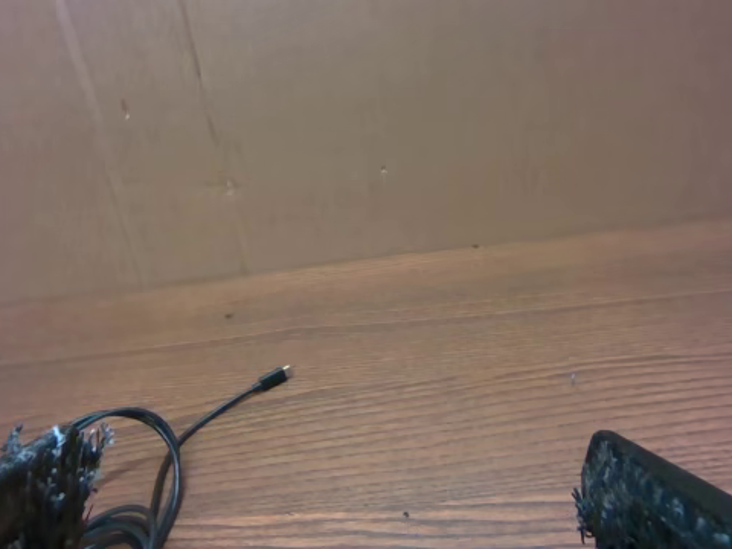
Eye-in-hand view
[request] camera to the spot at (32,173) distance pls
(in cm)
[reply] ~59.6 centimetres
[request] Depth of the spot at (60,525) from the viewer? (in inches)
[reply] ~3.1 inches
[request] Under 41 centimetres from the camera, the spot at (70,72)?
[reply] no
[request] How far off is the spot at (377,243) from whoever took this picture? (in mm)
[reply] ~625 millimetres
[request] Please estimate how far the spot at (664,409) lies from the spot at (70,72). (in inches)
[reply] ~26.0 inches
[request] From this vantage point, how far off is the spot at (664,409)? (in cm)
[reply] ~33.8 centimetres
